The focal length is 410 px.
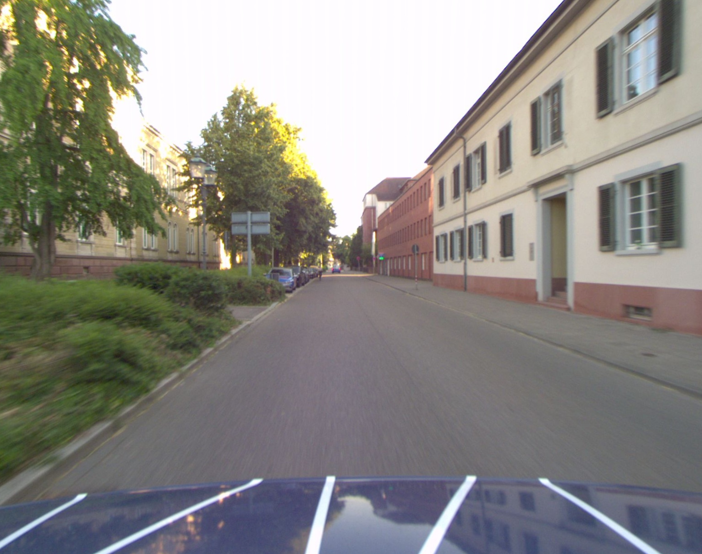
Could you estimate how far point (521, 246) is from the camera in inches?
598

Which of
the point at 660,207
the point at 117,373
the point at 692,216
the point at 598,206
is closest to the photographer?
the point at 117,373

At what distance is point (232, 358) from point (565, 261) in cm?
1111

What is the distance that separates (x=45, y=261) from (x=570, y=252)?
20.1m

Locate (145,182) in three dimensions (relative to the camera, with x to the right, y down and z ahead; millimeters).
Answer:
(-8454, -3862, 16425)

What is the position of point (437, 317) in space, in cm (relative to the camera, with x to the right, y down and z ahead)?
(263, 125, 1304)

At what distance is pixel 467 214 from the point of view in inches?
830

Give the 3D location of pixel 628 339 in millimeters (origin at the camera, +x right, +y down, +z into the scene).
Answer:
(5464, 1242, 8556)

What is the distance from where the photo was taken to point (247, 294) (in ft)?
52.8

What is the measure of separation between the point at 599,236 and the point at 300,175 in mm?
31430

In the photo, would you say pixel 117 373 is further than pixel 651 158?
No

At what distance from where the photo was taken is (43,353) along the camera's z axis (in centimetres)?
552

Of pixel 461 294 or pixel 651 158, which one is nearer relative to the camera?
pixel 651 158

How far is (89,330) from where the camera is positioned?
244 inches

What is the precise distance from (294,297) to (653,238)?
16150mm

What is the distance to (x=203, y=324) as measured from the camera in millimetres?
7936

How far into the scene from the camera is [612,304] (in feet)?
33.8

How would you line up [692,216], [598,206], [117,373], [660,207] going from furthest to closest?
[598,206] > [660,207] > [692,216] > [117,373]

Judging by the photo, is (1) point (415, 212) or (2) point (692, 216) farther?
(1) point (415, 212)

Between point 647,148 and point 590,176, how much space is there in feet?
6.78

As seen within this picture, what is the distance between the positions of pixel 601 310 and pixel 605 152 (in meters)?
3.89

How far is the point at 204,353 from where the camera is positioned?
7.44 meters

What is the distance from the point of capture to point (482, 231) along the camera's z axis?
20126 millimetres
